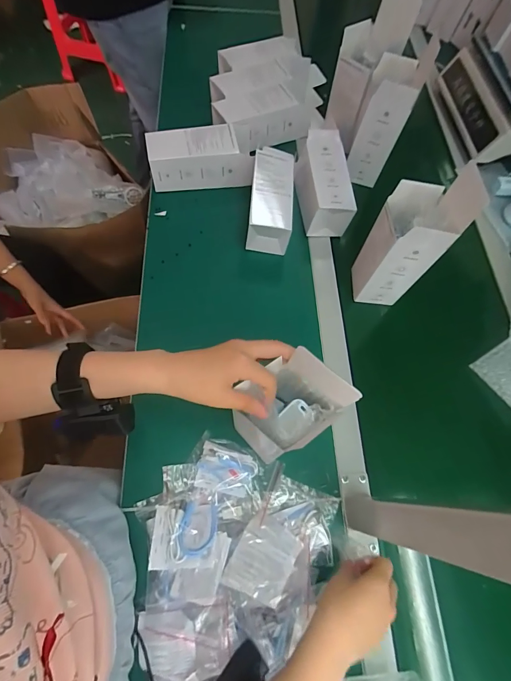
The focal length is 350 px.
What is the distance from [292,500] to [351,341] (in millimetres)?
368

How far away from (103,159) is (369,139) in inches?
33.99

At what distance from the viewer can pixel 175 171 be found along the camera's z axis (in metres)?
0.636

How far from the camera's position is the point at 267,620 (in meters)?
0.386

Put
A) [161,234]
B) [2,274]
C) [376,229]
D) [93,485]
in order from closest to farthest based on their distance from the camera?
[93,485], [376,229], [161,234], [2,274]

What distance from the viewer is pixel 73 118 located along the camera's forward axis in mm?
1152

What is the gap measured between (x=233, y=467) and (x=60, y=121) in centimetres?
129.9

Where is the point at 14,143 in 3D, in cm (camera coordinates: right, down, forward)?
(-74.9, -61.2, 107.6)

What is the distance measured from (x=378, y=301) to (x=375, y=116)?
0.327 m

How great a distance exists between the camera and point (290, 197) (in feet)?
1.956

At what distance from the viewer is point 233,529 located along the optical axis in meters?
0.442

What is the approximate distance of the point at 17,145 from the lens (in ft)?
3.555

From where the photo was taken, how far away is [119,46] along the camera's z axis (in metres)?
0.883

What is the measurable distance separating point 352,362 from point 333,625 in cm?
48.9

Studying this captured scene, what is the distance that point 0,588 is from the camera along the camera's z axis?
182 mm

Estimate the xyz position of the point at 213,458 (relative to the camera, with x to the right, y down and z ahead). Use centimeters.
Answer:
(-5.8, 16.3, 48.0)

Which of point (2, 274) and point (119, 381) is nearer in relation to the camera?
point (119, 381)

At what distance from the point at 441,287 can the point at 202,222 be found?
1.480 feet

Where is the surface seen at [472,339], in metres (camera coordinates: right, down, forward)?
(0.383, -0.003, 0.613)

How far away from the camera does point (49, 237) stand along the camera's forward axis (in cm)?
91.0

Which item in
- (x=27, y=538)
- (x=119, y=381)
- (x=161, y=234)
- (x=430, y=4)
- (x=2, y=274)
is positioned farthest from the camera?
(x=430, y=4)

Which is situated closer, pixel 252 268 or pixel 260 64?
pixel 252 268
